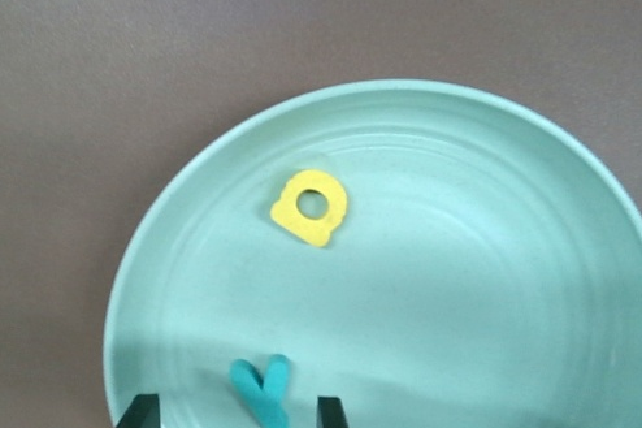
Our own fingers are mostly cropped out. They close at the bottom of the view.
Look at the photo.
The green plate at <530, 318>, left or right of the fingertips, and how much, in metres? 0.110 metres to the right.
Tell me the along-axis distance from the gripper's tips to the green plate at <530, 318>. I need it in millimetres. 30 millimetres.
